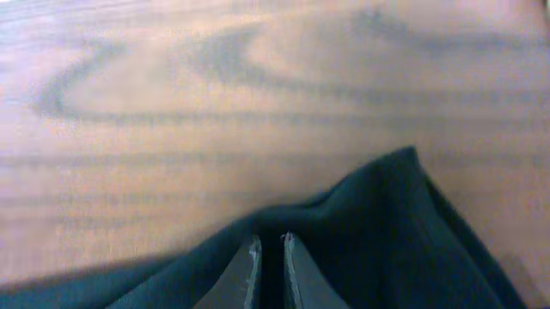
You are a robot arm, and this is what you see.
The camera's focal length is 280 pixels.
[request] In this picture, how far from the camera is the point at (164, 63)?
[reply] 14.2 centimeters
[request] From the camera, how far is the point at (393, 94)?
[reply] 11.6 centimeters
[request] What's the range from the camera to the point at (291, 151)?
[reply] 11.3 centimeters
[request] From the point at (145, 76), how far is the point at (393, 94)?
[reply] 11.8 centimeters
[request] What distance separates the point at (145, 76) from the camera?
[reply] 14.1 centimeters
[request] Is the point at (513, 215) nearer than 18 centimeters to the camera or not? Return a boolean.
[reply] true
